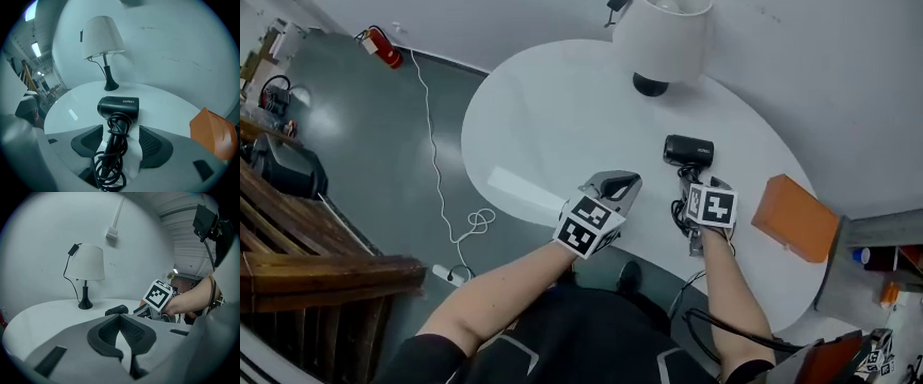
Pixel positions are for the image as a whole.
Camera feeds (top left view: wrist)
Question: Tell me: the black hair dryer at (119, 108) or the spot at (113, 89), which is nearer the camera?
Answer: the black hair dryer at (119, 108)

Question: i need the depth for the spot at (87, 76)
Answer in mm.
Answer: approximately 637mm

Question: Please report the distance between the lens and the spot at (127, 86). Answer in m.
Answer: approximately 0.357m

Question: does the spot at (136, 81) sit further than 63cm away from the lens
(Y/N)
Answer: N

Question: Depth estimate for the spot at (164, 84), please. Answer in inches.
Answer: approximately 11.0in

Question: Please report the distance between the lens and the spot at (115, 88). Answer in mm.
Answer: approximately 347mm

